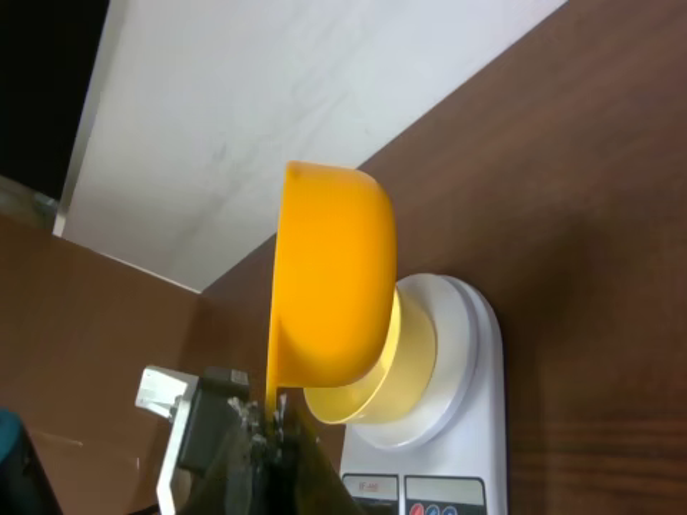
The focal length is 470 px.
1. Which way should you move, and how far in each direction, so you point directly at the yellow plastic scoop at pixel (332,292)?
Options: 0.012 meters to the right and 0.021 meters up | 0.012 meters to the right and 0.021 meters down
0.012 meters to the right and 0.021 meters up
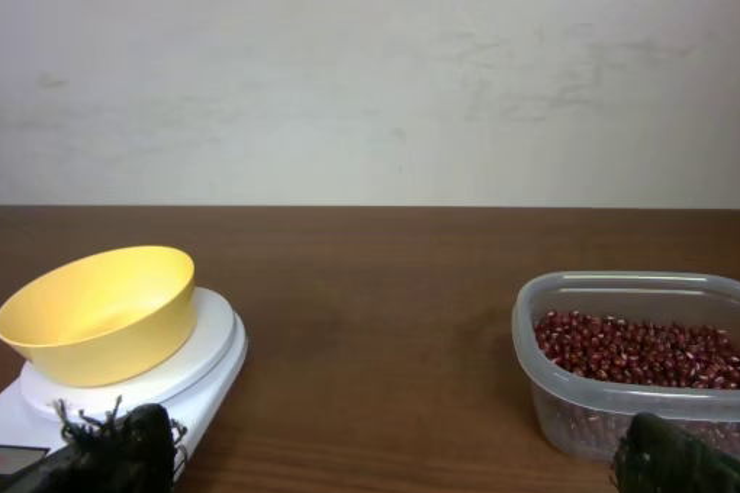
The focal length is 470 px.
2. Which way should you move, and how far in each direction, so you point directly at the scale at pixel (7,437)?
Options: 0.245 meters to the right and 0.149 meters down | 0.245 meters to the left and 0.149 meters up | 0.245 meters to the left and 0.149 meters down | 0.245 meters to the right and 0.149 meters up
0.245 meters to the left and 0.149 meters down
